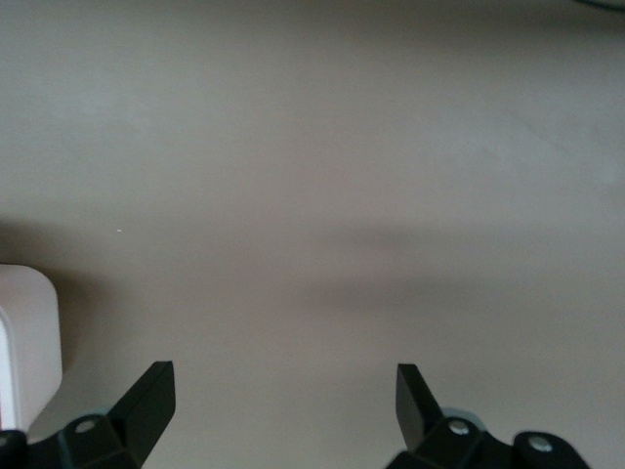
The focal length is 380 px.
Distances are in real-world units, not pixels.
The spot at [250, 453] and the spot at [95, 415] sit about 533 mm from each other.
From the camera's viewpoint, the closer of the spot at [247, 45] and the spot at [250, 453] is the spot at [247, 45].
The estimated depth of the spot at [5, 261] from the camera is 485 mm.
